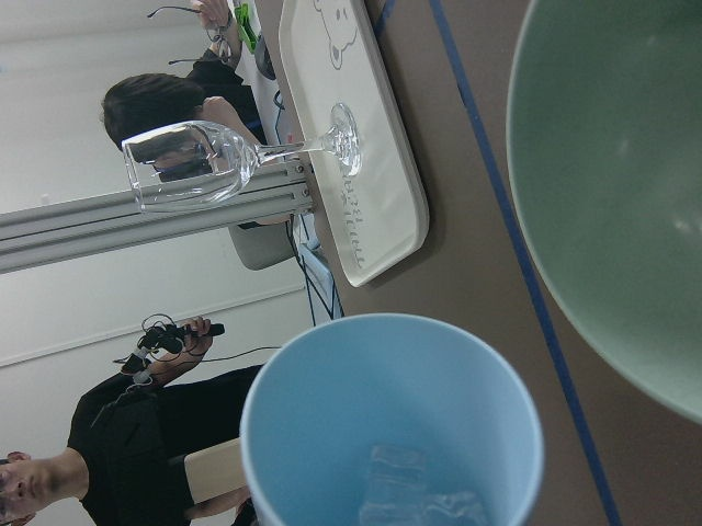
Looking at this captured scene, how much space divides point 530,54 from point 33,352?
2.531 m

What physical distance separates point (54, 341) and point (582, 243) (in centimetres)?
249.7

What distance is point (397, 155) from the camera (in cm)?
36.2

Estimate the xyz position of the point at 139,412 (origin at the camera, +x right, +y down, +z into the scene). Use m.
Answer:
(-0.460, 0.319, 1.107)

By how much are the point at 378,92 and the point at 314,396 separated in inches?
10.30

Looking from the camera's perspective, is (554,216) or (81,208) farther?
(81,208)

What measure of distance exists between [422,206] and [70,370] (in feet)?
7.605

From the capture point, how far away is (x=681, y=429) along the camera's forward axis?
8.09 inches

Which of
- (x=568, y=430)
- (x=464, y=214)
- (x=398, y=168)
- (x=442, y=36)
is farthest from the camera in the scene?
(x=398, y=168)

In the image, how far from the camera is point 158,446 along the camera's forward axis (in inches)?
43.42

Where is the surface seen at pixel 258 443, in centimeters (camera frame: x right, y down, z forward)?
(-2.7, 5.1, 14.7)

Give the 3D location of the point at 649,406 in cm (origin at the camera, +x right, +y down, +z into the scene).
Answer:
(12.8, 6.0, 21.8)

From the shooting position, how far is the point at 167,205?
44.1 cm

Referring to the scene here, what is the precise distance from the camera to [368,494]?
179 mm

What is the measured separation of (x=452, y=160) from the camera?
0.322 meters

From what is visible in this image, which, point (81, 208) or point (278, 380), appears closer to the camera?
point (278, 380)

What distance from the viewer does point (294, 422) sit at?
0.539 feet

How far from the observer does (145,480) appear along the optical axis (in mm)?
1081

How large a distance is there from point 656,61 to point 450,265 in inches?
7.88

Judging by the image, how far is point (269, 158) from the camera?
0.464 metres

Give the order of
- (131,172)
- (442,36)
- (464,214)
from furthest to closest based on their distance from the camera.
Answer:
(131,172), (464,214), (442,36)

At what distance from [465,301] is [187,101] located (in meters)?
1.048

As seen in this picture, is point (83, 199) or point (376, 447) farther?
point (83, 199)
